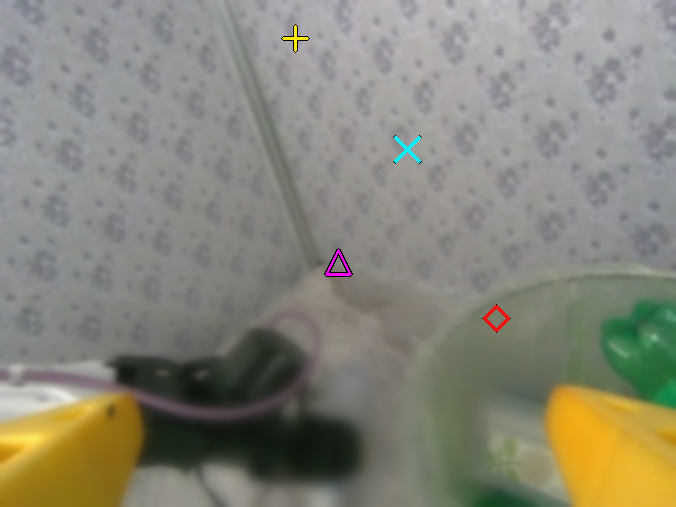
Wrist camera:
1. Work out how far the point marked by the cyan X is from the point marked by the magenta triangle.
37.7 cm
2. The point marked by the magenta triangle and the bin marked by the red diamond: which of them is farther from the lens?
The point marked by the magenta triangle
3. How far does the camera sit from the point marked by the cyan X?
67.5 cm
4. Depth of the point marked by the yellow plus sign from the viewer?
70.2 cm
